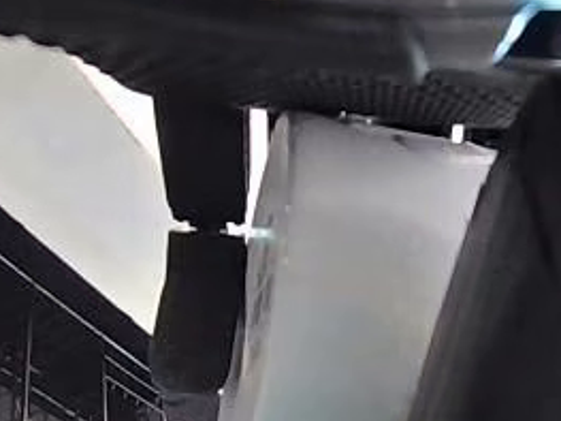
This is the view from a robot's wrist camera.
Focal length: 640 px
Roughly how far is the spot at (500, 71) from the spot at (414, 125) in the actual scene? 0.041 m
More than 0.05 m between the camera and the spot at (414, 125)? Yes
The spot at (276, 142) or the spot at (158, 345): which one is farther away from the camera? The spot at (158, 345)
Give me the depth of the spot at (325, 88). 0.081 m
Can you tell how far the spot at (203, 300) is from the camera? 0.131 m
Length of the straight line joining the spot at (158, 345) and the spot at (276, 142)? 0.050 m
